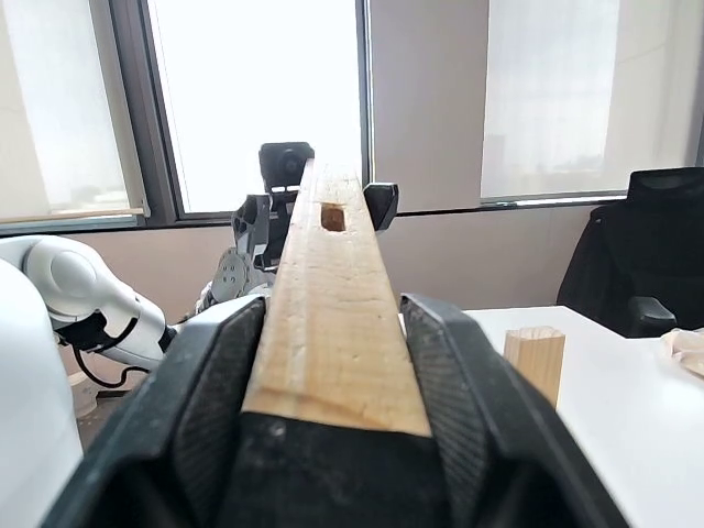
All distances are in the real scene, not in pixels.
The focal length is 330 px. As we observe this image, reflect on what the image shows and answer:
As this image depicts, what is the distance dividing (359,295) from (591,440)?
1.643ft

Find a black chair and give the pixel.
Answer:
(650, 254)

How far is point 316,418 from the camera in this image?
6.7 centimetres

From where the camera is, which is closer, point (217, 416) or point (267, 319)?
point (217, 416)

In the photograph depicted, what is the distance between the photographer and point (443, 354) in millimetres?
68

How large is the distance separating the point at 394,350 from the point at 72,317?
1.194ft

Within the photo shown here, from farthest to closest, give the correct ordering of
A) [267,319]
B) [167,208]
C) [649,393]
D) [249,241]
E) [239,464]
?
[167,208] > [649,393] > [249,241] > [267,319] > [239,464]

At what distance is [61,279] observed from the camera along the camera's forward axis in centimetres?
30.5

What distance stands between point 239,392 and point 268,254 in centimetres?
18.7

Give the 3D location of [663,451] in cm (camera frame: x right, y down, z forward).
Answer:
(39.2, 20.7, 40.5)

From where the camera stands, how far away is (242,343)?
3.08 inches

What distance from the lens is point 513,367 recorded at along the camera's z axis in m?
0.062

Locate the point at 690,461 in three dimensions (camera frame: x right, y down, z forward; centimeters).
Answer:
(40.9, 21.1, 38.5)

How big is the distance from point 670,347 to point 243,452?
808 mm

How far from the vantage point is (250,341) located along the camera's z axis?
0.082m

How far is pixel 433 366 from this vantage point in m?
0.071

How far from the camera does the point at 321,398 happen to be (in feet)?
0.230

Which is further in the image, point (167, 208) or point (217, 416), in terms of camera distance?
point (167, 208)
